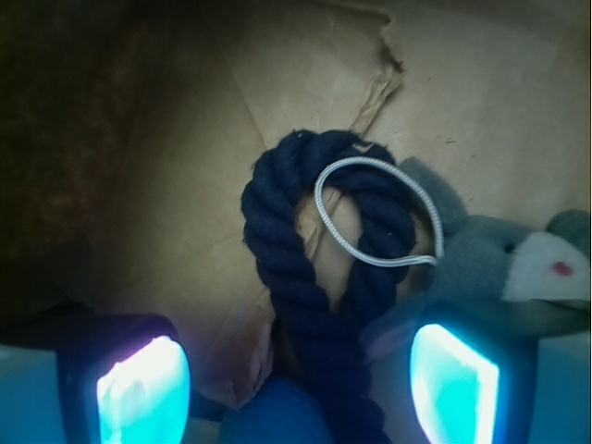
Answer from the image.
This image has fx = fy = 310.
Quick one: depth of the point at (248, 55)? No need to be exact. 4 in
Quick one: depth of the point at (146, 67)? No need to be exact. 5 in
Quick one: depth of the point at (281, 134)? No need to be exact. 4 in
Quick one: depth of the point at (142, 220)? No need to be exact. 5 in
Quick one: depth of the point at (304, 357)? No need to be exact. 4 in
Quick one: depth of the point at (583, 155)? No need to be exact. 4 in
